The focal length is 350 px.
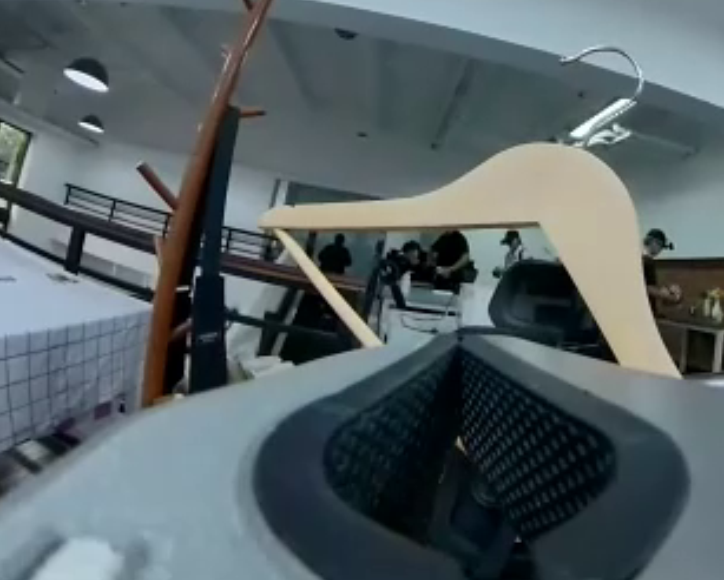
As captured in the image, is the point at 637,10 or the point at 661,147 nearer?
the point at 637,10

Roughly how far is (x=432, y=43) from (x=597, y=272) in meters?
1.653

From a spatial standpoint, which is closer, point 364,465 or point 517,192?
point 364,465

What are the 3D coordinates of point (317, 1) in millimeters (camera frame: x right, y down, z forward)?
(-266, -1220, 1236)

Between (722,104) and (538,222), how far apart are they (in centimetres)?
226.3

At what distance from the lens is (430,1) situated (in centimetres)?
120.9

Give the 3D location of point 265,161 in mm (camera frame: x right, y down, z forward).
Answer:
(-1717, -2090, 5881)

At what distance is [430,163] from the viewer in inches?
207.75

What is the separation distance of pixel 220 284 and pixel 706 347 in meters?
4.003

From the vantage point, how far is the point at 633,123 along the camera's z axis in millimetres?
2862

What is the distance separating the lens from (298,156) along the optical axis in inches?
219.89

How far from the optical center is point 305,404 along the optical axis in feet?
0.276

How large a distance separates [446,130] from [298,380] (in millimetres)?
4993

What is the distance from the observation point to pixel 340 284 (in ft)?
4.846

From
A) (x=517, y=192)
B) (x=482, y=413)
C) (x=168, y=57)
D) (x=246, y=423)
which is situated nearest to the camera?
(x=246, y=423)

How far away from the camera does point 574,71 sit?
1.252 m

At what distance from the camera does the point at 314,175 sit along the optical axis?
18.590 feet

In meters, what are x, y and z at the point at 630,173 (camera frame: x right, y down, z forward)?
(3.678, -1.400, 3.823)

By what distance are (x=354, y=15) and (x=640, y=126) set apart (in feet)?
11.667

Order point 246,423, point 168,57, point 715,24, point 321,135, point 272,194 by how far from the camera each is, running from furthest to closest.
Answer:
1. point 272,194
2. point 321,135
3. point 168,57
4. point 715,24
5. point 246,423

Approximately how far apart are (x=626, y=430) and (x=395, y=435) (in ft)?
0.169

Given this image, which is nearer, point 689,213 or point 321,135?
point 689,213

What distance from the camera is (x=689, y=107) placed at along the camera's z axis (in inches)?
47.64
